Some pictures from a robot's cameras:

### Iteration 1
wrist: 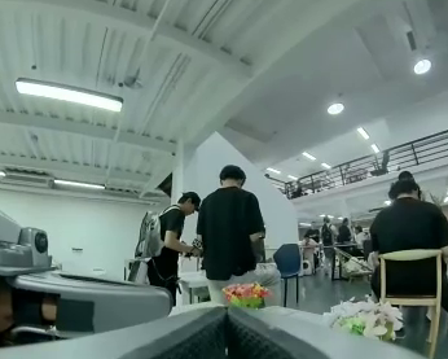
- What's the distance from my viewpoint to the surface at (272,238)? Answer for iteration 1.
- 4.61 metres
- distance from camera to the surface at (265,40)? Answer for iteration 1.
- 1.67 metres

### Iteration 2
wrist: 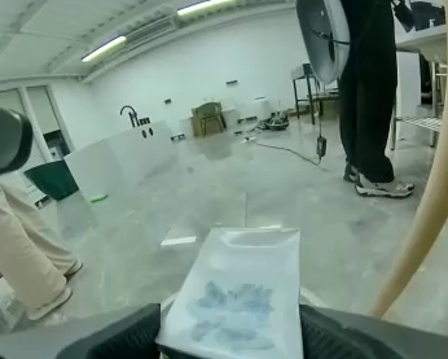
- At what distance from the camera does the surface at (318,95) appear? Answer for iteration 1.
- 5.79 metres
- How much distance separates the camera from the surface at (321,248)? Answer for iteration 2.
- 0.57 metres

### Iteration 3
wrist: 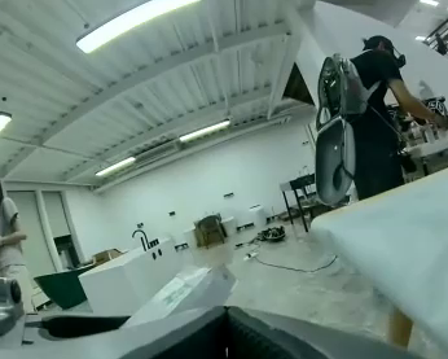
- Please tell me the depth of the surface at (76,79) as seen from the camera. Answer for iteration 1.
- 1.84 metres
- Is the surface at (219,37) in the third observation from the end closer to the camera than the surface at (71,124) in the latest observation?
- yes
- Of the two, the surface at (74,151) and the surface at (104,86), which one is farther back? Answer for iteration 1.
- the surface at (74,151)
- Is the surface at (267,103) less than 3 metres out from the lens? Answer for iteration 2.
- no
